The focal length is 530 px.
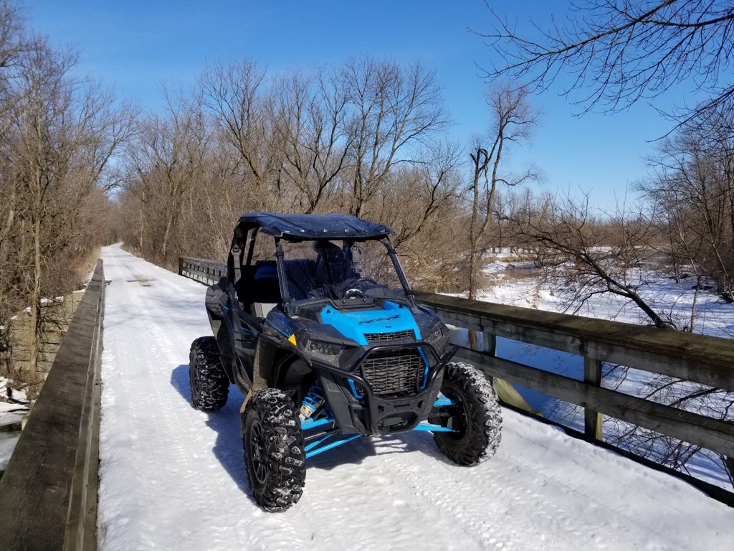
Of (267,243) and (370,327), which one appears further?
(267,243)

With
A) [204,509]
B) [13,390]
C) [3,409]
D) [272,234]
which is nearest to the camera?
[204,509]

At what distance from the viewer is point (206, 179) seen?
36562 mm

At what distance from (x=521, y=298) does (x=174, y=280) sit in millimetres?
15659

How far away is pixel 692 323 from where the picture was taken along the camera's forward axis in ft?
22.1

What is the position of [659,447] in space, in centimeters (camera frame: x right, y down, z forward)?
(324, 190, 583)

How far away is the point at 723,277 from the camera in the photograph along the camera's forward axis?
667 cm

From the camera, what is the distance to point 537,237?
283 inches

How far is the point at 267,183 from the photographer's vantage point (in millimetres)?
24734

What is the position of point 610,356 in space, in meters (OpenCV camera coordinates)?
(1.87, 0.62, 4.06)

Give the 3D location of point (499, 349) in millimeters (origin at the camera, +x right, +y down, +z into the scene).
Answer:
(2330, 1307, 9281)

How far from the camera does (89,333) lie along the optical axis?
616cm

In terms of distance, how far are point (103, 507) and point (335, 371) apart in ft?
5.69

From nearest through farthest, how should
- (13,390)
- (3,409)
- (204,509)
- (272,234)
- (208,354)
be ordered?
(204,509) < (272,234) < (208,354) < (3,409) < (13,390)

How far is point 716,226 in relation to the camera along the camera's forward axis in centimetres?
706

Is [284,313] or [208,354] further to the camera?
[208,354]

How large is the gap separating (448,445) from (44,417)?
2.79 meters

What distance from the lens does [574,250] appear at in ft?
23.2

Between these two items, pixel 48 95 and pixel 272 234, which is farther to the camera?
pixel 48 95

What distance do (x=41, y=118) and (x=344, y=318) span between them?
19136mm

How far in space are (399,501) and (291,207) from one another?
2084 centimetres

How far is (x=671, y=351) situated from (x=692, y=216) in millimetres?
4688

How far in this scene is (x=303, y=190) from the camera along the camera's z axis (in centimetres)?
2308
